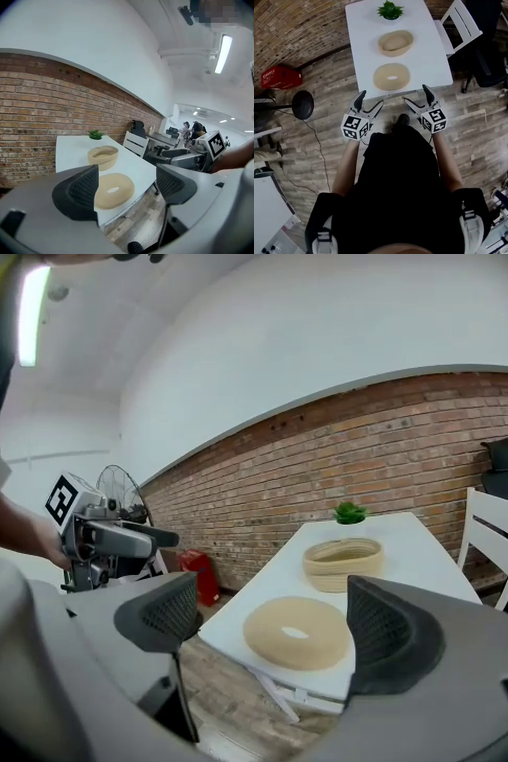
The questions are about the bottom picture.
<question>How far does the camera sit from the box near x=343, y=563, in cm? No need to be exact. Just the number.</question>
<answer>33</answer>
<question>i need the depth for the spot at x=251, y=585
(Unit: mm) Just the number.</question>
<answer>490</answer>
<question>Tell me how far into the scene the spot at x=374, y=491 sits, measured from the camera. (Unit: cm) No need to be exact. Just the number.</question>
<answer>71</answer>
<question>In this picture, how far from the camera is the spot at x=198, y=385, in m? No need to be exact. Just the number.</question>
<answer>1.00</answer>
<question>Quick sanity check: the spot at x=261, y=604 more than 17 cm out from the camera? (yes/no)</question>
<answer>Yes.</answer>
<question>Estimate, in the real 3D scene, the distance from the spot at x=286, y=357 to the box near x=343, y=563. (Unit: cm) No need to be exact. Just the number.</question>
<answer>100</answer>
